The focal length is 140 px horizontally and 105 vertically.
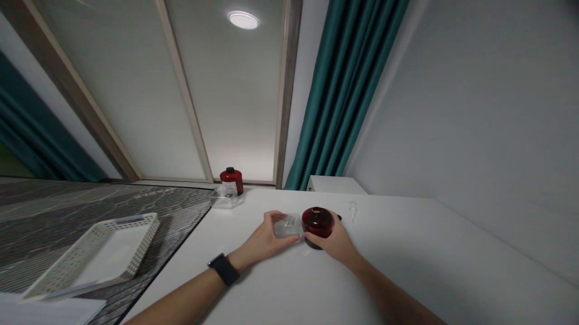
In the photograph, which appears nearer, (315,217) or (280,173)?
(315,217)

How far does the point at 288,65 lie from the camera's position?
3.094 feet

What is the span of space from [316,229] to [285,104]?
44.44 inches

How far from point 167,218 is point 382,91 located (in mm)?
1619

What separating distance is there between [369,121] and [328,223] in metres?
1.175

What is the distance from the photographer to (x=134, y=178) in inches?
73.17

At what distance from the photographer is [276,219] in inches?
14.24

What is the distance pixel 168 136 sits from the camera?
4.633ft

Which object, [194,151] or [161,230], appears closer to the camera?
[161,230]

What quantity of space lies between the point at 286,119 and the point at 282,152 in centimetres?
39.5

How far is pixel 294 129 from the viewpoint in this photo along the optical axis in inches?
46.41

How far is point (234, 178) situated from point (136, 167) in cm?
205.8

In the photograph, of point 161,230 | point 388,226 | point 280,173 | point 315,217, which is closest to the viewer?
point 315,217

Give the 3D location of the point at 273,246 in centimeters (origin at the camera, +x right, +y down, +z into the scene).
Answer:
(-3.3, 23.3, 30.5)

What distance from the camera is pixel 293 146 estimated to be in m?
1.261

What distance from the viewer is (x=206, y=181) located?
1.871 metres

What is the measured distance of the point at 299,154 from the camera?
1268mm

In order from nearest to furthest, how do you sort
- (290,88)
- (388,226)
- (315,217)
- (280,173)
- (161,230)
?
(315,217) < (388,226) < (161,230) < (290,88) < (280,173)

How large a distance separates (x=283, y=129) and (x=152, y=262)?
1.210m

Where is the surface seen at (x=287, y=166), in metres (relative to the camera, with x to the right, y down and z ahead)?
(-0.016, 0.020, 1.432)

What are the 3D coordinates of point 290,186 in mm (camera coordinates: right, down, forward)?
(19, 316, 1511)

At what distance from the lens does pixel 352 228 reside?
44.0 centimetres
